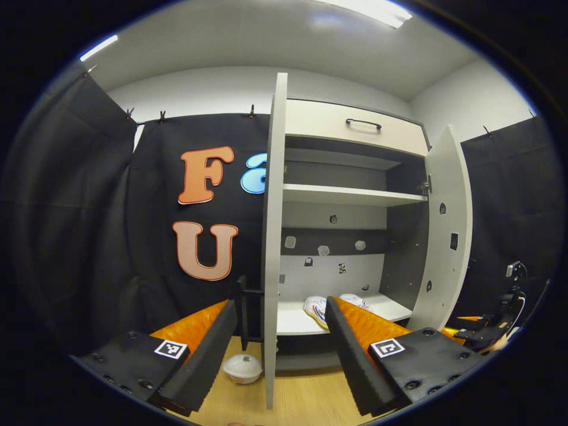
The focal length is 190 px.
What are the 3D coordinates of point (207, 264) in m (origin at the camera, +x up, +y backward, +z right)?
(-0.260, -0.762, -0.336)

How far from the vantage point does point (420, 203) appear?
529 millimetres

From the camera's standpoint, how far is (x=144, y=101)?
0.928 metres

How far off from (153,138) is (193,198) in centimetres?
46.9

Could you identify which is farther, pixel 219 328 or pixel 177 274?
pixel 177 274

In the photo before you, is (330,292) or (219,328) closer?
(219,328)

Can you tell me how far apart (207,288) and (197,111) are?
118.6 cm

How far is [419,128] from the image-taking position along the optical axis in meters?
0.501

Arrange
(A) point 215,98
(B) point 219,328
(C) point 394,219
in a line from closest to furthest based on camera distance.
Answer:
1. (B) point 219,328
2. (C) point 394,219
3. (A) point 215,98

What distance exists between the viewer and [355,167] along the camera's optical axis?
73.8cm

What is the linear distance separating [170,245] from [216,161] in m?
0.492

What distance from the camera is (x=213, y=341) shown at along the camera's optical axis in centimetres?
8.1

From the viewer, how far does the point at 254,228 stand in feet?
2.648

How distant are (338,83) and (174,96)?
1.355 metres

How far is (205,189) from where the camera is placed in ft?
2.586

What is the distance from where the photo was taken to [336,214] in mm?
746

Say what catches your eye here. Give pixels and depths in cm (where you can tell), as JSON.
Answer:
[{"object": "wooden floor", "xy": [305, 402]}, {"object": "bottom shelf", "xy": [295, 322], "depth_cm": 49.6}, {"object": "shoe cabinet", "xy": [354, 127], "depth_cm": 48.0}]

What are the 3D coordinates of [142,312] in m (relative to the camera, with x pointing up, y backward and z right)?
(-0.529, -0.578, -0.663)
